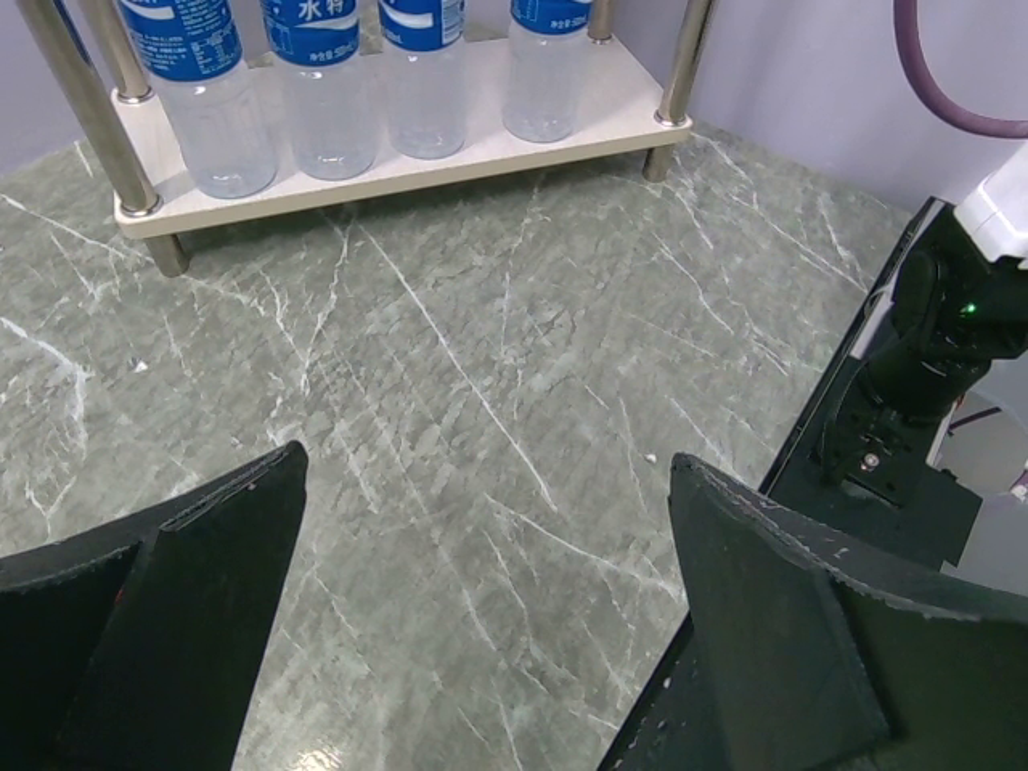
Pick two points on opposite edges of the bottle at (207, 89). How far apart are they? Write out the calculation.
Real span ≈ 6.2 cm
Opposite edges: (163, 104), (250, 76)
Apparent span = √((250 - 163)² + (104 - 76)²) = 91 px
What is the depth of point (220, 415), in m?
0.449
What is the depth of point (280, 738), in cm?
33.6
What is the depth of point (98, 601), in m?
0.075
